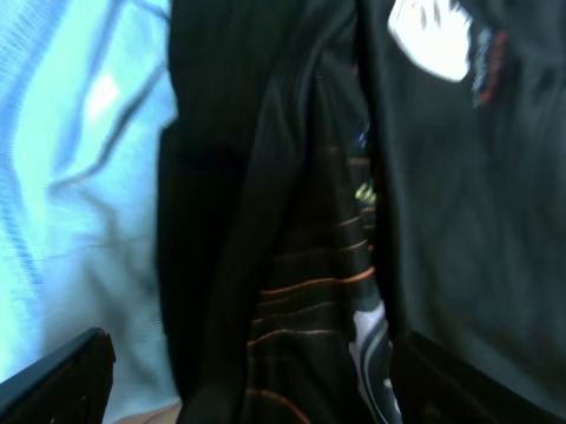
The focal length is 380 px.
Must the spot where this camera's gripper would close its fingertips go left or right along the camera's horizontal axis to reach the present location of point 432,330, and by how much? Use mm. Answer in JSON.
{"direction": "right", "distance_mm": 55}

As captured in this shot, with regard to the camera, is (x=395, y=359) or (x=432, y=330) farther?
(x=432, y=330)

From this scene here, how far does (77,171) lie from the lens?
0.111 m

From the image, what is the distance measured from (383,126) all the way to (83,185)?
0.305 feet

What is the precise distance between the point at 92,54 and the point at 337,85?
75mm

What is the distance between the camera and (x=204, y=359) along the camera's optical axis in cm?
11.7

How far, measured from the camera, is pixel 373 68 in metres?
0.118

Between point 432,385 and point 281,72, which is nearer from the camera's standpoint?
point 432,385

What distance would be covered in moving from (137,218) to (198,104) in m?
0.040

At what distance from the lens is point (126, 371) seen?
116 millimetres

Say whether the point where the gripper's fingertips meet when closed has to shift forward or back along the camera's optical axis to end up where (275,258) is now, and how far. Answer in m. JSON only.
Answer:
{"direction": "forward", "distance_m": 0.021}

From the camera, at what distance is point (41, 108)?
10.9cm

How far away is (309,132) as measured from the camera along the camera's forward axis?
113 mm

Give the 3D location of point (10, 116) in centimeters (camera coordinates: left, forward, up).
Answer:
(8.1, 10.7, 2.9)

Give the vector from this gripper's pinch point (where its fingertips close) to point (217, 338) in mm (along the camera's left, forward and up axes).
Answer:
(12, 22, -5)

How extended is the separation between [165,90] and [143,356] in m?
0.084

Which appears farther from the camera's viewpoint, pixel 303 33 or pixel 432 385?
pixel 303 33

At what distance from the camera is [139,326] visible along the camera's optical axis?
0.118m

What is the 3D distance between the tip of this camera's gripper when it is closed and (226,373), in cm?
2.8

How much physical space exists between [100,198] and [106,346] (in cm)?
4.6

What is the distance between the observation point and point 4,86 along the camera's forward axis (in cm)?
10.6

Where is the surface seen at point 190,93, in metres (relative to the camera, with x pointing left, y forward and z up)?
(0.028, 0.115, 0.036)

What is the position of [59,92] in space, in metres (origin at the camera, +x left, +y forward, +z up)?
(0.068, 0.110, 0.036)

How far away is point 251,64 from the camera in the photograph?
0.376 feet

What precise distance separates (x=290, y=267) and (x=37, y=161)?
8.2 cm
